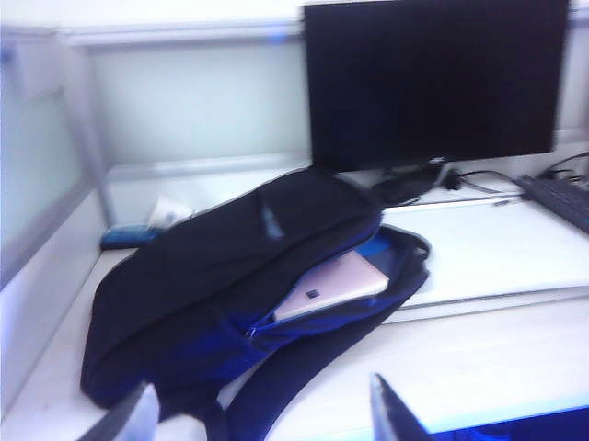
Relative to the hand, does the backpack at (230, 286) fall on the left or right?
Easy: left.
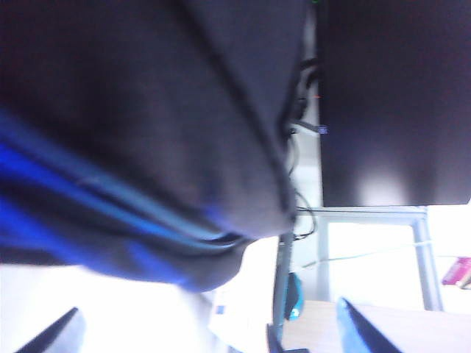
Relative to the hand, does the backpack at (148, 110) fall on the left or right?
Easy: left.
